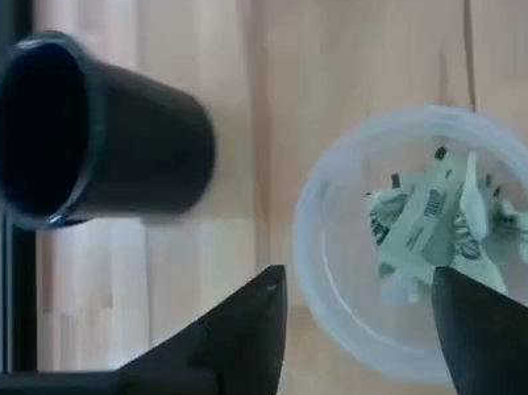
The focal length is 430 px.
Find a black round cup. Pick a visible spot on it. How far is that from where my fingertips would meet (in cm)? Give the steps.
Where the fingertips would meet: at (361, 285), depth ≈ 11.0 cm
Black round cup: at (95, 136), depth ≈ 19.6 cm
Forward = object depth - fingertip depth = 19.6 - 11.0 = 8.6 cm
Right of the fingertips ≈ -11.5 cm
Down from the fingertips ≈ -5.4 cm
Distance = √(forward² + right² + down²) = √(8.6² + (-11.5)² + (-5.4)²) = 15.3 cm
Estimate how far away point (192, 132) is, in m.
0.259
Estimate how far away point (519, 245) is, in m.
0.161
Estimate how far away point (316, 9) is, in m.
0.246
